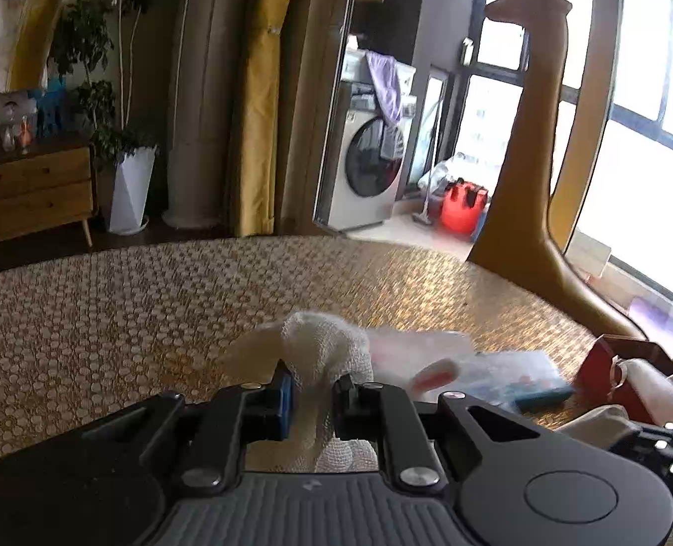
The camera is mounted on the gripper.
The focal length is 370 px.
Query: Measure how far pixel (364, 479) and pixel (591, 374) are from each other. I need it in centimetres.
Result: 51
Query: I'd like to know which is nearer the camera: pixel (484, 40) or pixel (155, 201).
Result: pixel (155, 201)
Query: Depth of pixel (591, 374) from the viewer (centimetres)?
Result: 41
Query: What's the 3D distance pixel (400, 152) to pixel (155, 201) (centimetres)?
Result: 142
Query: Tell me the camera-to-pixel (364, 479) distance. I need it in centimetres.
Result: 6
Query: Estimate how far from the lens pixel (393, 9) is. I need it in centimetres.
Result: 193
